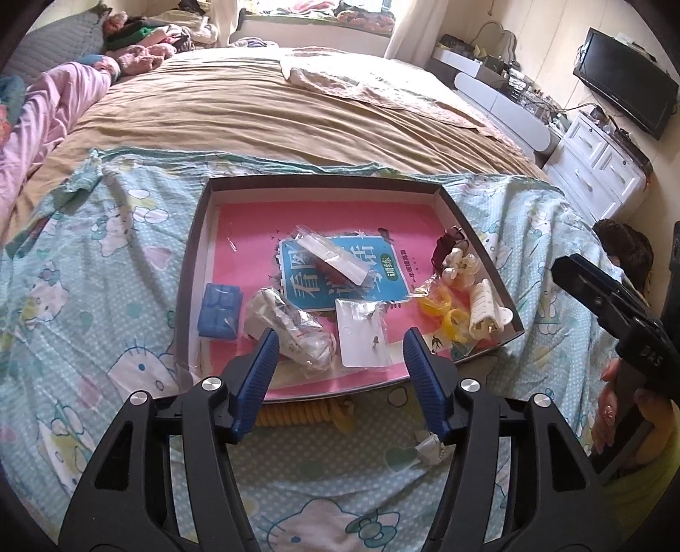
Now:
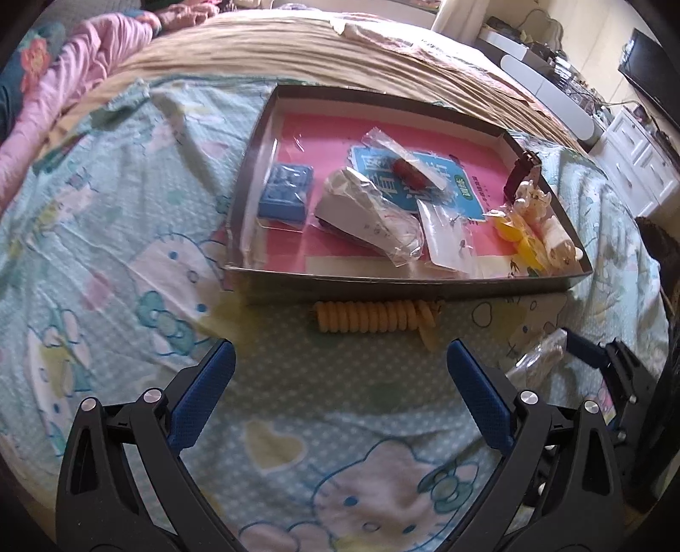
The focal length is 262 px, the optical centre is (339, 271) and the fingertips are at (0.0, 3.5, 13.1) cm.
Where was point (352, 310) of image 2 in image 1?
[276, 413]
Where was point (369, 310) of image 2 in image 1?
[290, 412]
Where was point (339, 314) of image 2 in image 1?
[267, 416]
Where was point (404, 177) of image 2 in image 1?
[326, 273]
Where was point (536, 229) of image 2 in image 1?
[464, 295]
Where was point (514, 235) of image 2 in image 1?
[438, 313]
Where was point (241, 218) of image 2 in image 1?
[186, 343]
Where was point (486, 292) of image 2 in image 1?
[395, 384]
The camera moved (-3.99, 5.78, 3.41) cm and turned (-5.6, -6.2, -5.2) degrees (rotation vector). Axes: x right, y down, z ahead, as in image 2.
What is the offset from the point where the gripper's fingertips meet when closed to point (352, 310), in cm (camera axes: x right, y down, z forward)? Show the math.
Same point in image 1: (276, 413)
Lens distortion: too large to triangulate
Estimated depth ≈ 13.7 cm
Right of the camera = (x - centre x) × depth / focal length = (352 - 339) × 13.7 / 262 = 0.7 cm
Down from the camera = (y - centre y) × depth / focal length = (310 - 271) × 13.7 / 262 = 2.0 cm
Offset = (right, down, depth) - fingertips = (0.7, 2.0, 13.7) - (0.0, 3.5, 13.1) = (0.7, -1.5, 0.6) cm
Is that point where the fingertips would close? maybe
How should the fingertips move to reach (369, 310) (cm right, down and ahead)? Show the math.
Same point in image 1: (290, 412)
Lens distortion: too large to triangulate
Estimated depth ≈ 13.8 cm
Right of the camera = (x - centre x) × depth / focal length = (369 - 339) × 13.8 / 262 = 1.6 cm
Down from the camera = (y - centre y) × depth / focal length = (310 - 271) × 13.8 / 262 = 2.1 cm
Offset = (right, down, depth) - fingertips = (1.6, 2.1, 13.8) - (0.0, 3.5, 13.1) = (1.6, -1.4, 0.7) cm
Is that point where the fingertips would close? maybe
